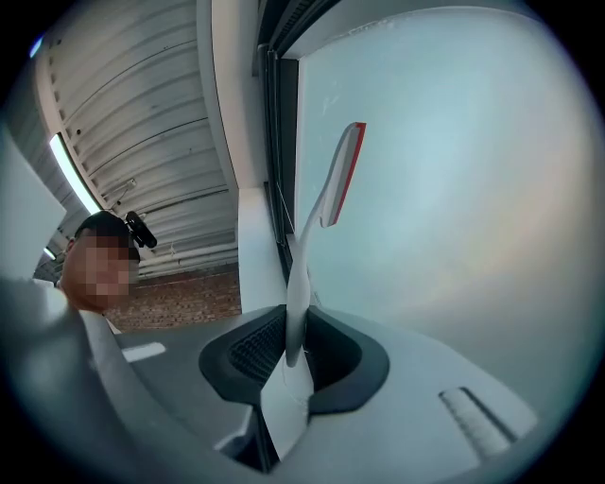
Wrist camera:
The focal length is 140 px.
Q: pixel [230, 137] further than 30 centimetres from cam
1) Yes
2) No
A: 1) Yes
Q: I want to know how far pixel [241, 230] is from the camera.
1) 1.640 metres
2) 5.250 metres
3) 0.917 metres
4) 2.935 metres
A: 3) 0.917 metres
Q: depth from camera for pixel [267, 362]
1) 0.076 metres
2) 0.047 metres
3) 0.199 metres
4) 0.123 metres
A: 1) 0.076 metres
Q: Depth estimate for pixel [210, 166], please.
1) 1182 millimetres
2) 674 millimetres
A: 1) 1182 millimetres
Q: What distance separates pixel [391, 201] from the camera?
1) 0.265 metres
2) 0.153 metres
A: 2) 0.153 metres
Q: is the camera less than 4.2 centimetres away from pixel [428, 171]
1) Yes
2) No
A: 2) No
